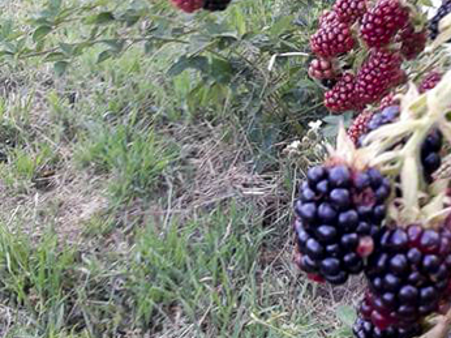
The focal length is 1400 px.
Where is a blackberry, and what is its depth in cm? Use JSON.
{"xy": [339, 219], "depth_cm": 34.7}
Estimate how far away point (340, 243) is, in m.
0.35
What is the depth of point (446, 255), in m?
0.35
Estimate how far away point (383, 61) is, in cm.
59.2
